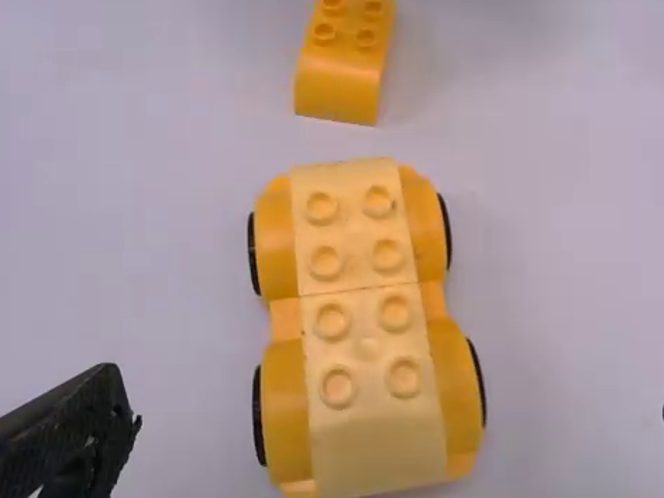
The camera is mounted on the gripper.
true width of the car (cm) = 5.2
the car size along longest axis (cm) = 9.0
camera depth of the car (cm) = 14.1
